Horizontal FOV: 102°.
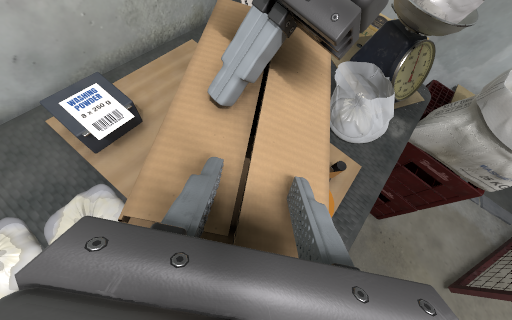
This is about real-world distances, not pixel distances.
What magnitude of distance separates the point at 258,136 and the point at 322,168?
0.06 m

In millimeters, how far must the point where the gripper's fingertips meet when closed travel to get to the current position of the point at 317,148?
71

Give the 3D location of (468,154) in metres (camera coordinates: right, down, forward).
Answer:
(0.721, -0.019, 0.713)

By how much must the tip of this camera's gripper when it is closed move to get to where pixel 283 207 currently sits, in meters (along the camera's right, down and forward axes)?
(0.020, 0.021, 0.002)

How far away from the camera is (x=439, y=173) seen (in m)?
0.86

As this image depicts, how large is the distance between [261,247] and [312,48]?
22.3 cm

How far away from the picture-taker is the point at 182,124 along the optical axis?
17.9 cm

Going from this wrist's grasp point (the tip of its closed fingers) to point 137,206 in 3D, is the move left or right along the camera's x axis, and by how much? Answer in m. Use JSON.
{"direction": "left", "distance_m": 0.083}

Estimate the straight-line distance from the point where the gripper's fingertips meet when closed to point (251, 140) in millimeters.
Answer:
383

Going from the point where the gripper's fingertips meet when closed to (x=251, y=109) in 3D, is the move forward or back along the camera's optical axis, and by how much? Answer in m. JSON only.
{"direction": "forward", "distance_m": 0.047}

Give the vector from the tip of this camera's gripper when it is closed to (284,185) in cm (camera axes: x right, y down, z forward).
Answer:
(2.2, 0.6, 0.9)

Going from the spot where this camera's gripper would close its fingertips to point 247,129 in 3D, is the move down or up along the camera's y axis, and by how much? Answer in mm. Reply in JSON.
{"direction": "up", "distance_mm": 41}

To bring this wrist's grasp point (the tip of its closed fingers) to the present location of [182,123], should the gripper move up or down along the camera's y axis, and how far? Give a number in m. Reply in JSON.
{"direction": "up", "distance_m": 0.045}

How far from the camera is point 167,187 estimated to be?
0.15 metres

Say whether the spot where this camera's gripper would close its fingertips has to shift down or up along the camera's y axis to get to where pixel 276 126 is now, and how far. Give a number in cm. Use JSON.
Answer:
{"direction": "up", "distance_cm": 4.2}

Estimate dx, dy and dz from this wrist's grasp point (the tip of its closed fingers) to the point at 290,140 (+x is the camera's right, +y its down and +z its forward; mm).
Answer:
(29, -31, 28)

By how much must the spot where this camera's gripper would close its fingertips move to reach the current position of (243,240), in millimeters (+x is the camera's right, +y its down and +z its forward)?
(-8, 37, -18)

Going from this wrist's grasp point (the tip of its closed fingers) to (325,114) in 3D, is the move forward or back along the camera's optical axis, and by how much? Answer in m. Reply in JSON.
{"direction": "forward", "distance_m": 0.060}

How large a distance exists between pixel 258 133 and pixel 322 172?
6.6 centimetres

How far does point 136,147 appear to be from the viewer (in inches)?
18.44
